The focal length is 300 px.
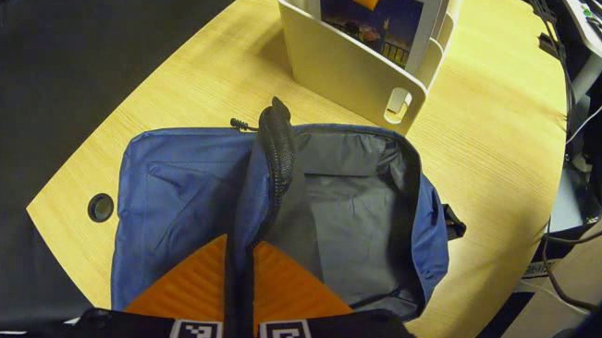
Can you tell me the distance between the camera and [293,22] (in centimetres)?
35.1

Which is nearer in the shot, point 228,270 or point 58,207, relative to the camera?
point 228,270

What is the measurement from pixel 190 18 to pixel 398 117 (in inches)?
17.45

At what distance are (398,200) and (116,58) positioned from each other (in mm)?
496

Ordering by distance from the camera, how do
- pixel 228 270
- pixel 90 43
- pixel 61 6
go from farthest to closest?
pixel 90 43 > pixel 61 6 > pixel 228 270

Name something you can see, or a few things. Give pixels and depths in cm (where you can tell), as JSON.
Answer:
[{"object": "blue schoolbag", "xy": [179, 199], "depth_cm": 31.7}, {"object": "white book rack", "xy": [346, 65], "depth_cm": 37.3}, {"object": "wooden table", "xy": [498, 134]}]

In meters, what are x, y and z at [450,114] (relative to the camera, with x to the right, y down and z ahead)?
(0.265, -0.090, 0.461)

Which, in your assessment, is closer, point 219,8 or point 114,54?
point 114,54

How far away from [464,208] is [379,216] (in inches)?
6.33

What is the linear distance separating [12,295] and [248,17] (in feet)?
2.767

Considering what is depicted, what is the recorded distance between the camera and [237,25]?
549 mm

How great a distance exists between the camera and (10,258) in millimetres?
323

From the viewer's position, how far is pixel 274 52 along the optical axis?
52.5 centimetres

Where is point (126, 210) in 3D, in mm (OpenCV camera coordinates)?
(-199, 63, 301)

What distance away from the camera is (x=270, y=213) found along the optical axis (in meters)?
0.151

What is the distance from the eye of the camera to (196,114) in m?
0.478

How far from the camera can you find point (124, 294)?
0.270 metres

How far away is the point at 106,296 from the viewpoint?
1.187ft
